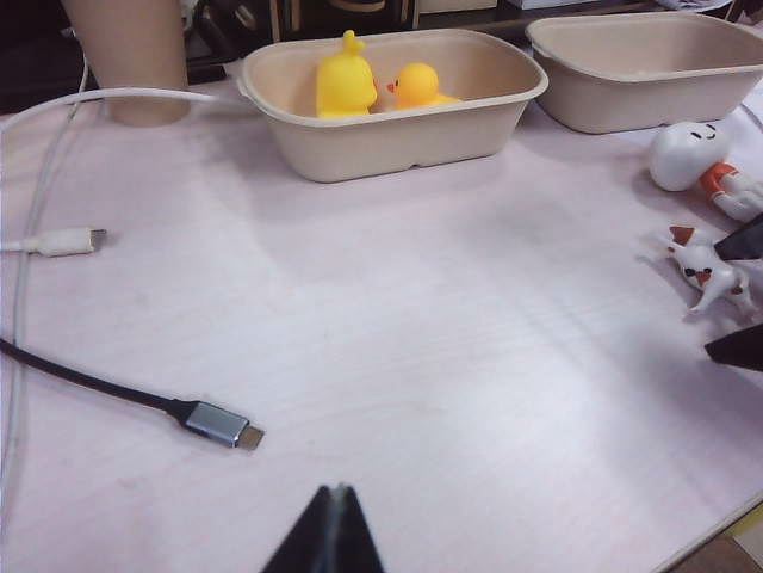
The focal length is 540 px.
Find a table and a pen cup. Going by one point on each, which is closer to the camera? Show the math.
Table: at (394, 346), depth ≈ 24.0 cm
Pen cup: at (129, 54), depth ≈ 32.6 cm
Compare the depths: 24.0 < 32.6
Closer: table
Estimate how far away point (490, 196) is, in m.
0.33
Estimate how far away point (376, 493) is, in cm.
19.2
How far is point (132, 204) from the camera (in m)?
0.30
